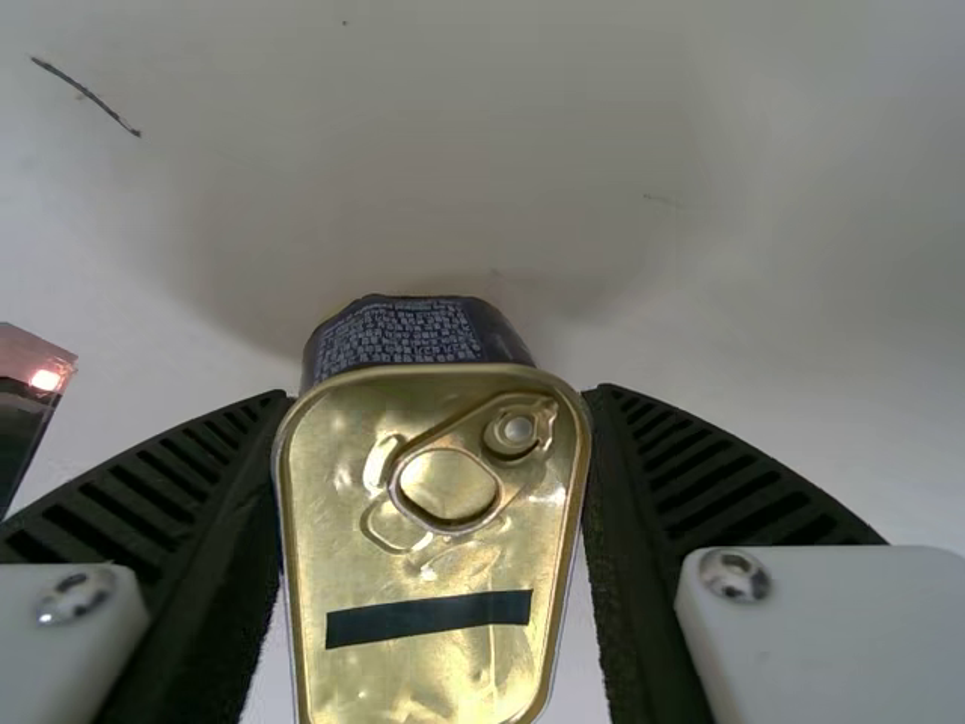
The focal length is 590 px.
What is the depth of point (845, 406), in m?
0.183
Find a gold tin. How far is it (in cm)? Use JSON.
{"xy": [430, 481], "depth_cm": 10.6}
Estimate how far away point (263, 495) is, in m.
0.096
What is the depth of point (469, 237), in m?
0.145
